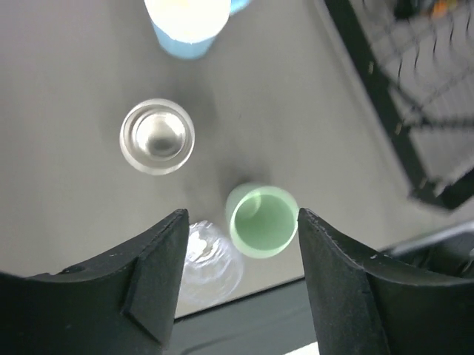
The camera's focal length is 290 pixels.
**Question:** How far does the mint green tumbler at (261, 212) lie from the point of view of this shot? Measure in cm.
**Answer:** Around 42.6 cm.

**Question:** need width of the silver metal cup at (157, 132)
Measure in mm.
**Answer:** 77 mm

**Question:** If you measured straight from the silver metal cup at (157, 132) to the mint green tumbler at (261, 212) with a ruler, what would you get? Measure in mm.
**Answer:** My estimate is 184 mm.

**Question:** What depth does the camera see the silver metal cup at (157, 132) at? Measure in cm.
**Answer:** Its depth is about 38.3 cm.

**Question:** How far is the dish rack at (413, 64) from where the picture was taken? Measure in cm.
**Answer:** Roughly 43.9 cm.

